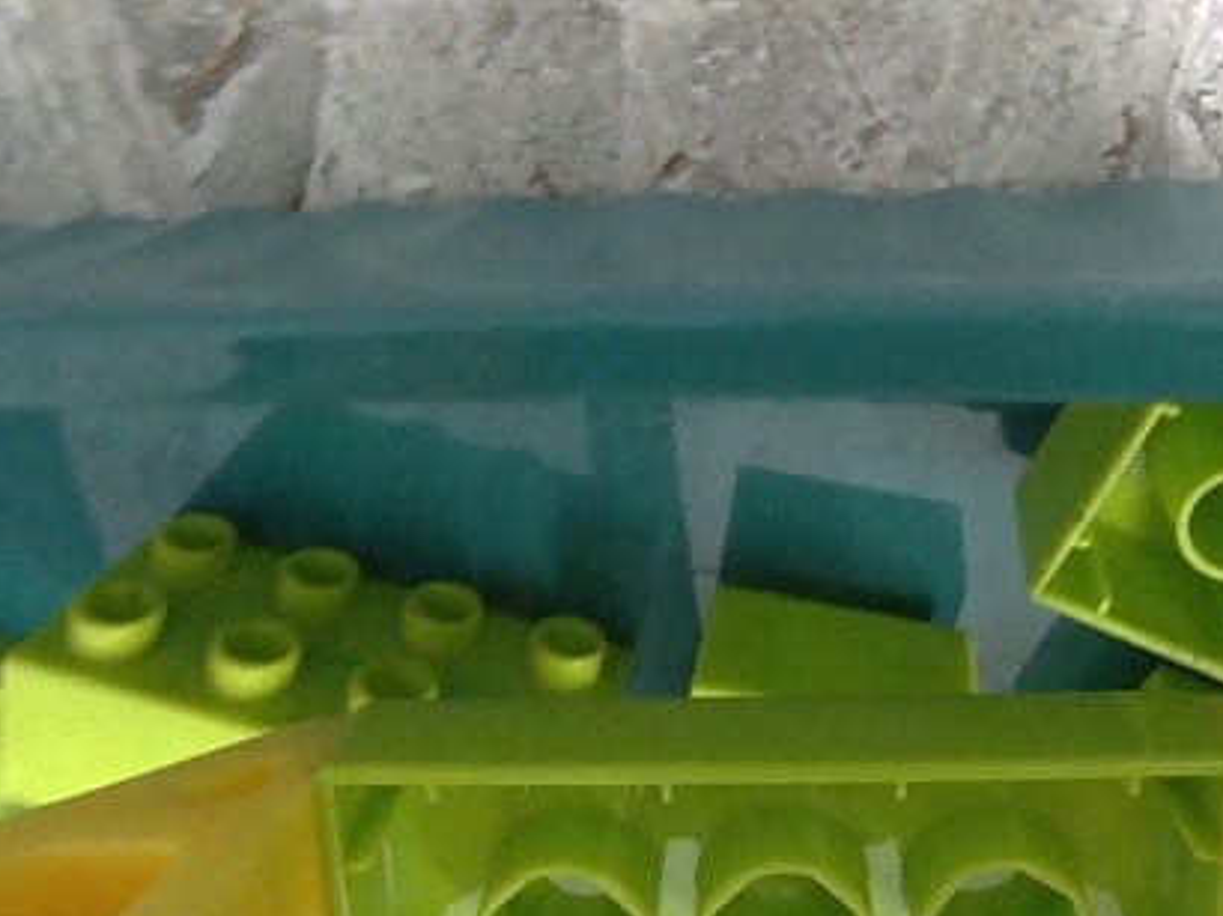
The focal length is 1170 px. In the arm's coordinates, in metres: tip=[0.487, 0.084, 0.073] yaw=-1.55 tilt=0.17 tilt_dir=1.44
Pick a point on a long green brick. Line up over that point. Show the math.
Long green brick: pixel (780, 884)
Going straight down, the gripper lands at: (780, 773)
Gap right in the picture ≈ 0.001 m
Gap up in the picture ≈ 0.000 m
Picture right, in the arm's axes = (cos(yaw), sin(yaw)) = (cos(-1.55), sin(-1.55)) = (0.021, -1.000)
Picture up, in the arm's axes = (-sin(yaw), cos(yaw)) = (1.000, 0.021)
Move = gap right × picture right + gap up × picture up = 0.001 × (0.021, -1.000) + 0.000 × (1.000, 0.021) = (0.000, -0.001) m
New position = tip + move = (0.487, 0.084) + (0.000, -0.001) = (0.487, 0.083) m
Length of the move = √(0.000² + (-0.001)²) = 0.001 m
Lined up before moving (within 0.02 m)? 0.001 < 0.02, so yes
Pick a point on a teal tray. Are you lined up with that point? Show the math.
Teal tray: pixel (705, 332)
Going straight down, the gripper lands at: (780, 773)
Gap right in the picture ≈ -0.001 m
Gap up in the picture ≈ 0.045 m
Picture right, in the arm's axes = (cos(yaw), sin(yaw)) = (cos(-1.55), sin(-1.55)) = (0.021, -1.000)
Picture up, in the arm's axes = (-sin(yaw), cos(yaw)) = (1.000, 0.021)
Move = gap right × picture right + gap up × picture up = -0.001 × (0.021, -1.000) + 0.045 × (1.000, 0.021) = (0.045, 0.002) m
New position = tip + move = (0.487, 0.084) + (0.045, 0.002) = (0.532, 0.086) m
Length of the move = √(0.045² + 0.002²) = 0.045 m
Lined up (within 0.02 m)? 0.045 ≥ 0.02, so no
